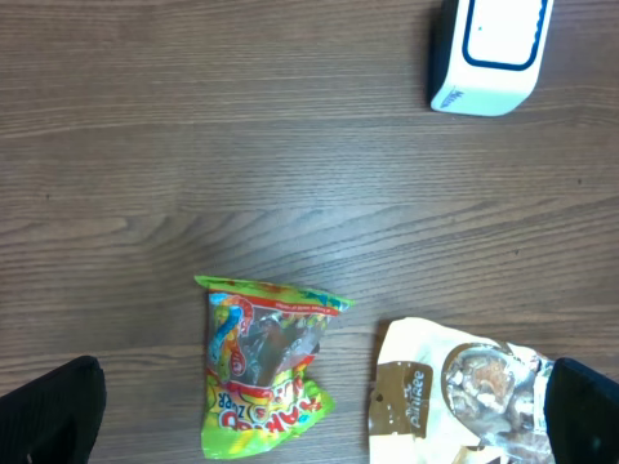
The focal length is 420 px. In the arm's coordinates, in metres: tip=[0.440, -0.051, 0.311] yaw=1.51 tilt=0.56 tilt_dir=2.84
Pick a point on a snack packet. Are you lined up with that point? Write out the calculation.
Snack packet: at (270, 317)
Where the gripper would land: (271, 295)
Offset right in the picture ≈ -0.001 m
Offset up in the picture ≈ -0.019 m
Picture right, in the arm's axes = (cos(yaw), sin(yaw)) = (cos(1.51), sin(1.51)) = (0.061, 0.998)
Picture up, in the arm's axes = (-sin(yaw), cos(yaw)) = (-0.998, 0.061)
Move = offset right * picture right + offset up * picture up = -0.001 * (0.061, 0.998) + (-0.019) * (-0.998, 0.061) = (0.019, -0.002) m
Goal = tip + move = (0.440, -0.051) + (0.019, -0.002) = (0.459, -0.053) m
Distance to move = sqrt(0.019^2 + (-0.002)^2) = 0.019 m
Lined up (within 0.02 m)? 0.019 < 0.02, so yes
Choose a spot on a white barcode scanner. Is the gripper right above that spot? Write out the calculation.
White barcode scanner: at (490, 31)
Where the gripper would land: (271, 295)
Offset right in the picture ≈ 0.190 m
Offset up in the picture ≈ 0.240 m
Picture right, in the arm's axes = (cos(yaw), sin(yaw)) = (cos(1.51), sin(1.51)) = (0.061, 0.998)
Picture up, in the arm's axes = (-sin(yaw), cos(yaw)) = (-0.998, 0.061)
Move = offset right * picture right + offset up * picture up = 0.190 * (0.061, 0.998) + 0.240 * (-0.998, 0.061) = (-0.228, 0.204) m
Goal = tip + move = (0.440, -0.051) + (-0.228, 0.204) = (0.212, 0.153) m
Distance to move = sqrt((-0.228)^2 + 0.204^2) = 0.306 m
Lined up (within 0.02 m)? 0.306 >= 0.02, so no
